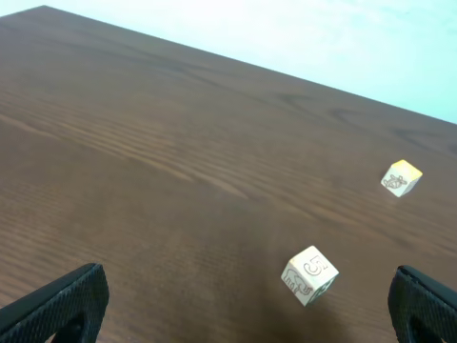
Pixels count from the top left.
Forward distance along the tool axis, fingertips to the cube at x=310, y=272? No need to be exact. Looks like 0.11 m.
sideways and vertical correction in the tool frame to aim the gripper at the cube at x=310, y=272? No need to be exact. Shift 0.05 m right and 0.10 m down.
